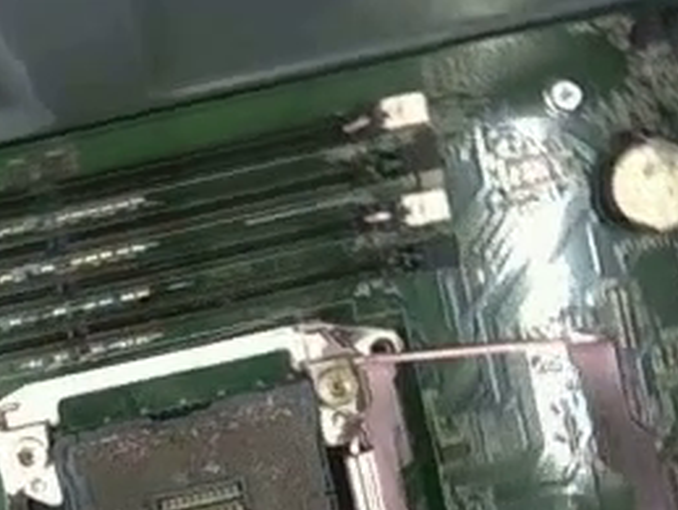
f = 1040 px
Please give distance of point (658, 189) from the thin metal lever located at (490, 351). [centimetres] Format: JSON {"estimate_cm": 5.1}
From this vantage point, how far off is the thin metal lever located at (490, 351)? [centimetres] Format: JSON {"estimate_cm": 24.3}
is point (412, 205) closer than 10 centimetres to the camera
Format: JSON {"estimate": false}
I want to know how far point (658, 189) is from the camera. [centimetres] Format: JSON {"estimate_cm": 24.4}
Say the depth of point (310, 108). [centimetres] Format: JSON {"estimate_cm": 23.5}
From the camera, how far is point (64, 445)? [centimetres] Format: JSON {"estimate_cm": 22.3}
